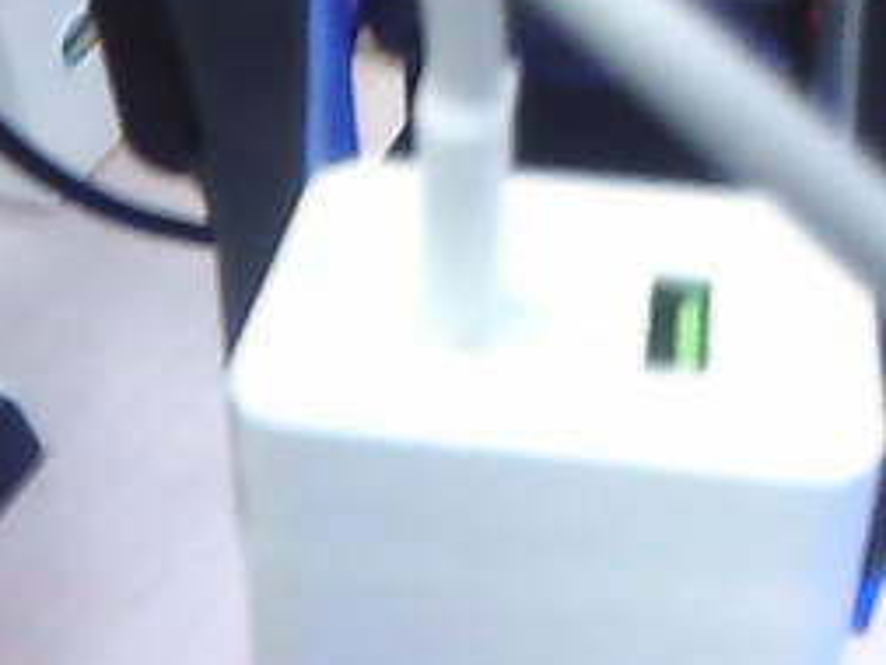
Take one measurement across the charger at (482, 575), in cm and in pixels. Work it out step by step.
Real size ≈ 3.9 cm
Opposite edges: (250, 575), (856, 575)
Size in pixels = 856 − 250 = 606 px
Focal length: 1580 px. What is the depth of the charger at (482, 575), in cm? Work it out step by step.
Distance = focal length × real size ÷ size in pixels = 1580 × 3.9 ÷ 606 = 10.2 cm
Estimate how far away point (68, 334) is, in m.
0.561
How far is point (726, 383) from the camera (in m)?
0.096
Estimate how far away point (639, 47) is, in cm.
8.3
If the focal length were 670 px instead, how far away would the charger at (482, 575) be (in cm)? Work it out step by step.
Distance = focal length × real size ÷ size in pixels = 670 × 3.9 ÷ 606 = 4.3 cm
